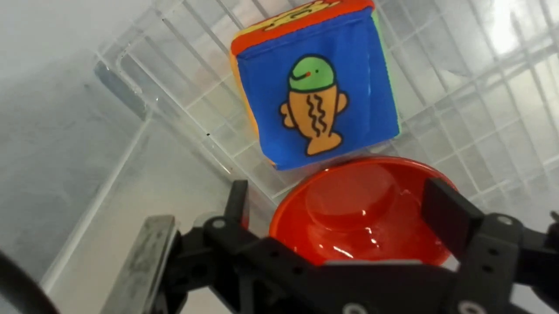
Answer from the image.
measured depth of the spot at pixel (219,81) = 25.0 centimeters.
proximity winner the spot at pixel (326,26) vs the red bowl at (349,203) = The spot at pixel (326,26).
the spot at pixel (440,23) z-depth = 22.6 centimeters.
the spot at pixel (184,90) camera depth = 25.3 centimeters.
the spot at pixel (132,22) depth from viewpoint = 22.8 centimeters.
